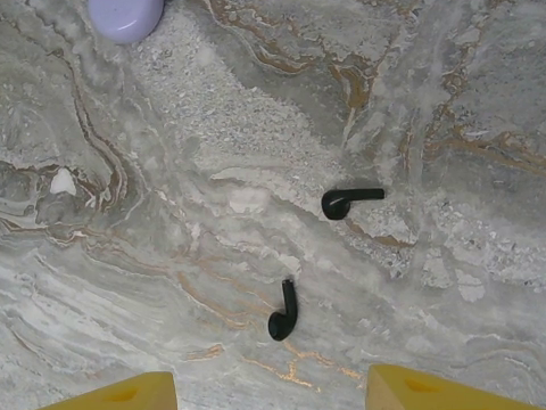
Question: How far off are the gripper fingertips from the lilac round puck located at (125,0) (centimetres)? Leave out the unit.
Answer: 25.7

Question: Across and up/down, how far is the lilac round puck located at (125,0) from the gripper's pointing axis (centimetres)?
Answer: left by 8.5, up by 7.8

